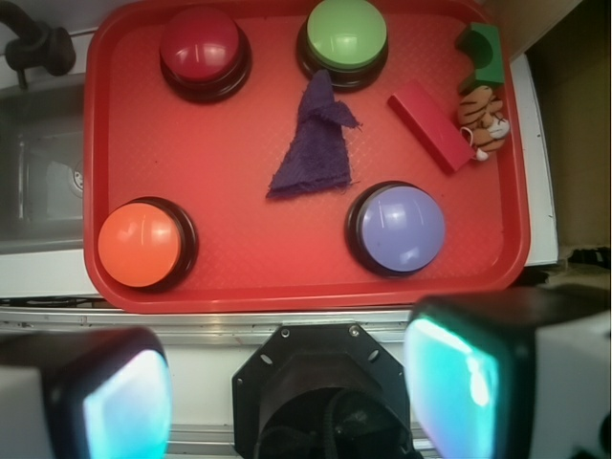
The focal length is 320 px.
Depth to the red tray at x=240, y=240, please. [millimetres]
about 292 mm
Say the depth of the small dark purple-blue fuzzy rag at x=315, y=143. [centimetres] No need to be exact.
about 28 cm
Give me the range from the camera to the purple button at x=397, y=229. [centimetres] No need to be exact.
about 26 cm
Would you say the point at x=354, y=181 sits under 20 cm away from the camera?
no
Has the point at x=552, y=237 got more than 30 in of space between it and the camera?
no
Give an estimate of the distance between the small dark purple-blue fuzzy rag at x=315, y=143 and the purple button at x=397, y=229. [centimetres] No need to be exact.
about 10 cm
